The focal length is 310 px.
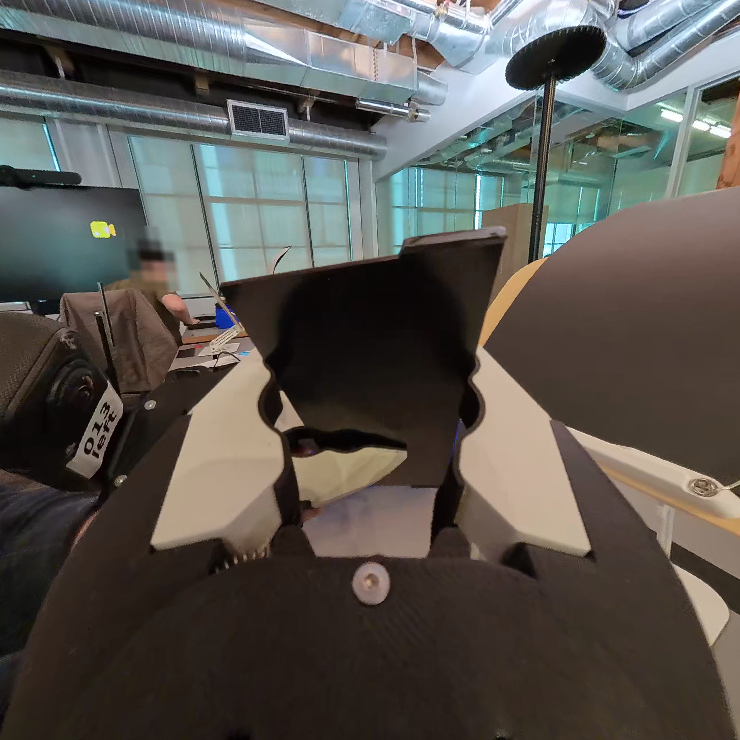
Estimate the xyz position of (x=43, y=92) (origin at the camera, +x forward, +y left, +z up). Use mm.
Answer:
(2994, 3146, 2678)

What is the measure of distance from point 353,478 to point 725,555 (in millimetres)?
458

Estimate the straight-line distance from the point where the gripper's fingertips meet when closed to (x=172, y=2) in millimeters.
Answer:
3631

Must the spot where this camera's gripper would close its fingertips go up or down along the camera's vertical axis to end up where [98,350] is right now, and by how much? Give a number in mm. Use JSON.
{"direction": "up", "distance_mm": 91}

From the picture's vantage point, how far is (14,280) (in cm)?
269.9

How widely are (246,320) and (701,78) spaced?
455.0 cm

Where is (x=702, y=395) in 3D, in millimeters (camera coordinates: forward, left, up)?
(226, -241, -19)

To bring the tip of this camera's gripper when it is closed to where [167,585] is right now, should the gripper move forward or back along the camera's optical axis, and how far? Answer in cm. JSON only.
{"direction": "back", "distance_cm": 10.0}

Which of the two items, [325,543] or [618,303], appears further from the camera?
[325,543]

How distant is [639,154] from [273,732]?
6.217 metres

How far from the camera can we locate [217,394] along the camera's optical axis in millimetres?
96

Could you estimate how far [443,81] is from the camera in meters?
3.451

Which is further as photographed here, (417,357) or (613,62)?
(613,62)

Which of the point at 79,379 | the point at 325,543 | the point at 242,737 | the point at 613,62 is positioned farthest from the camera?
the point at 613,62

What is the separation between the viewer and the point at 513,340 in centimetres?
36.7

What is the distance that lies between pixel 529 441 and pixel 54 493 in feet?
0.997

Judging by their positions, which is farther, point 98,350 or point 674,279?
point 98,350

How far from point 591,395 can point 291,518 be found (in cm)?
29.1

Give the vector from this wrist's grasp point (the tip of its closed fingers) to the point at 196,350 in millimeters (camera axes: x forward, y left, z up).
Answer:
(1400, 869, 80)

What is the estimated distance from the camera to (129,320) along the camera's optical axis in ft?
5.741

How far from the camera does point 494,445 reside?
0.079m

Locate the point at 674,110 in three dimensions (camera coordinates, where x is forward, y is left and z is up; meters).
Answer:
(3.220, -3.160, 2.696)

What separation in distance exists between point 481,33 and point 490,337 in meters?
3.594

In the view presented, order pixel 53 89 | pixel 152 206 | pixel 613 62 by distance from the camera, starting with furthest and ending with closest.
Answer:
1. pixel 152 206
2. pixel 53 89
3. pixel 613 62

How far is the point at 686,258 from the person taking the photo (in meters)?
0.299

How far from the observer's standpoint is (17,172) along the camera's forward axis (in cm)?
249.8

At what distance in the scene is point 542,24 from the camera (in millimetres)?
2275
